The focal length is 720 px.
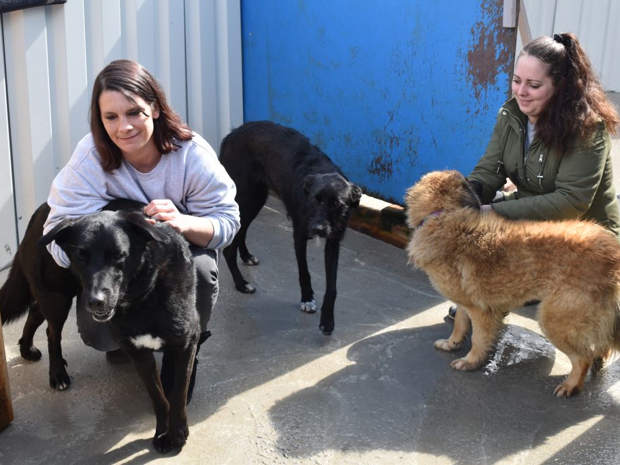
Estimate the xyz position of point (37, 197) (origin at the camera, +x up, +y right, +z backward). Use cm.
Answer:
(21, -165, -439)

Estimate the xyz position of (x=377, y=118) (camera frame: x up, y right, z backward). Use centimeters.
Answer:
(82, 49, -520)

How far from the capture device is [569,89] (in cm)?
346

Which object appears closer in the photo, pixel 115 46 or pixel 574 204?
pixel 574 204

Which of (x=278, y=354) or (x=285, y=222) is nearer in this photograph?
(x=278, y=354)

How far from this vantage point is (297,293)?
432 cm

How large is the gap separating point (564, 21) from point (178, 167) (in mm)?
5858

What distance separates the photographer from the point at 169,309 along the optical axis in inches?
104

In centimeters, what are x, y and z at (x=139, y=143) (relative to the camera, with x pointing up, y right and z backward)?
(35, -68, -288)

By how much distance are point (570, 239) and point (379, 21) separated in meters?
2.43

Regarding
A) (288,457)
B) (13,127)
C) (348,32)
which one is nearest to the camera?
(288,457)

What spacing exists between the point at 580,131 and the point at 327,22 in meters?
2.40

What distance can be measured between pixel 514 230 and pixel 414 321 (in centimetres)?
94

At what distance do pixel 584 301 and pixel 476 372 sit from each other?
66 cm

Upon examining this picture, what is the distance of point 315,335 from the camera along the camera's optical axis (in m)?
3.81

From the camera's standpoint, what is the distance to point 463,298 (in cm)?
338

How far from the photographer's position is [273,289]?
4376mm

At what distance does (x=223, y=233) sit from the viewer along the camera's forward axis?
120 inches

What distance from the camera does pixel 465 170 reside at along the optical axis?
484 centimetres

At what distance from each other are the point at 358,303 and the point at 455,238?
1.02 m

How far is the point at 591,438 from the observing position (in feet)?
9.76

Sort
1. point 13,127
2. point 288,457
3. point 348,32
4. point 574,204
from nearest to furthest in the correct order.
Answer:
point 288,457, point 574,204, point 13,127, point 348,32

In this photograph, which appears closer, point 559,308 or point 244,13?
point 559,308
